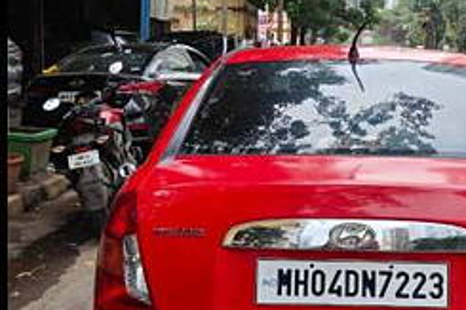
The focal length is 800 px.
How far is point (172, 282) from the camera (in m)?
2.327
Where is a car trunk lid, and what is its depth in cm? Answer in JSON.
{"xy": [350, 198], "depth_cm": 232.0}
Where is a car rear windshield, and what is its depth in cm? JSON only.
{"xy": [354, 109], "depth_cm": 291.7}
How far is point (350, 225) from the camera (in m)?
2.296
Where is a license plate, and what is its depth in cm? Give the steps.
Location: (350, 284)
Edges: (257, 282), (446, 286)
Size in the image = √((446 − 257)² + (286 − 282)²) = 189 px
True size ≈ 54.1 cm
Depth = focal length × true size ÷ size in the image = 800 × 54.1 ÷ 189 = 229.0 cm
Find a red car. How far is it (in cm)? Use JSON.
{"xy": [352, 278], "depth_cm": 229.6}
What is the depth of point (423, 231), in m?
2.296
